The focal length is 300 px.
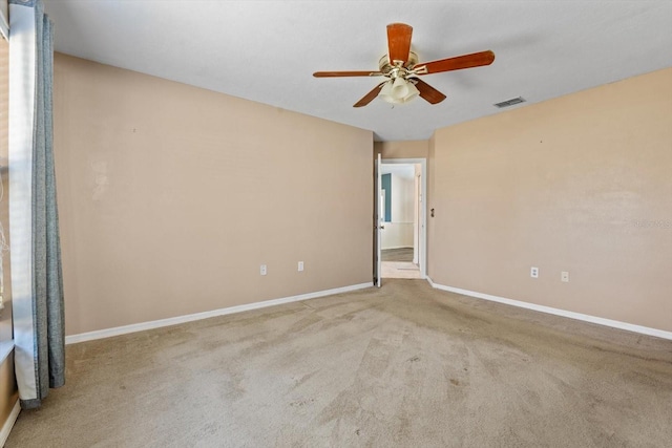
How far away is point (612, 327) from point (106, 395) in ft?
14.0

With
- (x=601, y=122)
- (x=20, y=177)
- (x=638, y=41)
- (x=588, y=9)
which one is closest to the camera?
(x=20, y=177)

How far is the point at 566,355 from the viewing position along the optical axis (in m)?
2.30

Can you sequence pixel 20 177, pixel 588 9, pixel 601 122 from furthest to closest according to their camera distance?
pixel 601 122 → pixel 588 9 → pixel 20 177

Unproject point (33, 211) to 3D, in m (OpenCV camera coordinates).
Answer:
(-1.65, -0.07, 1.61)

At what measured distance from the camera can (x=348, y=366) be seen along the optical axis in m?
2.12

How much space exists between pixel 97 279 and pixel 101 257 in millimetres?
191

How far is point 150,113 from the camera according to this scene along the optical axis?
9.20 feet

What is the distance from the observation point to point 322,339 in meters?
2.59

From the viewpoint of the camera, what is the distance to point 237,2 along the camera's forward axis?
1852 mm

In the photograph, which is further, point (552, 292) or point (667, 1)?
point (552, 292)

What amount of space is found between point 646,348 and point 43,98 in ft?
15.3

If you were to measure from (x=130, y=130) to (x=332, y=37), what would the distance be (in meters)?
2.00

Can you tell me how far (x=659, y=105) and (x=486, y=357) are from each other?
2795 millimetres

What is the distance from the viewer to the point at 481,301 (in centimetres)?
381

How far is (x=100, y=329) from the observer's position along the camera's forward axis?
8.43 ft

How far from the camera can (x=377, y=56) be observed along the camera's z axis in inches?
95.5

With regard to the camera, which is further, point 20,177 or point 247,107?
point 247,107

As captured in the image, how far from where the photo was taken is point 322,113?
3793mm

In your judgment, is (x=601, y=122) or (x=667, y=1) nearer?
(x=667, y=1)

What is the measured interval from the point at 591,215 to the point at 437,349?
228 cm

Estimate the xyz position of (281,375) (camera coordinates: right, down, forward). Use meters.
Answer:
(-0.37, 1.03, 2.01)

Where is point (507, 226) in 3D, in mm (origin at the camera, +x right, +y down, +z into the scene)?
(2181, 27, 3754)
